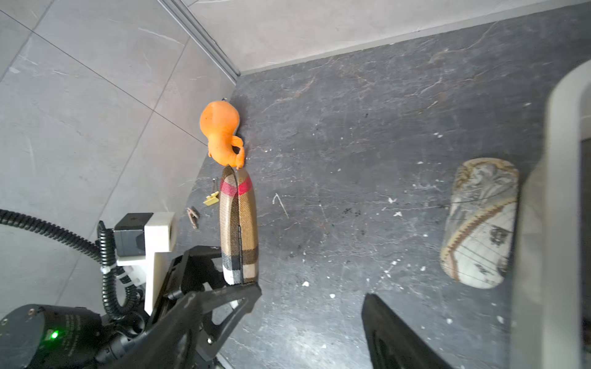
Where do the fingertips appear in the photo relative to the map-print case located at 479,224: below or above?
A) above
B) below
B) below
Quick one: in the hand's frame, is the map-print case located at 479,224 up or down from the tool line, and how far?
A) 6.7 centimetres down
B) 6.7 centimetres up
A) 6.7 centimetres down
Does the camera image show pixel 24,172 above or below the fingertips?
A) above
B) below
A) above
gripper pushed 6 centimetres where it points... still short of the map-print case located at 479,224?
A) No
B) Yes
B) Yes
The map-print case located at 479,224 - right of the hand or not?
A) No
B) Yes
B) Yes
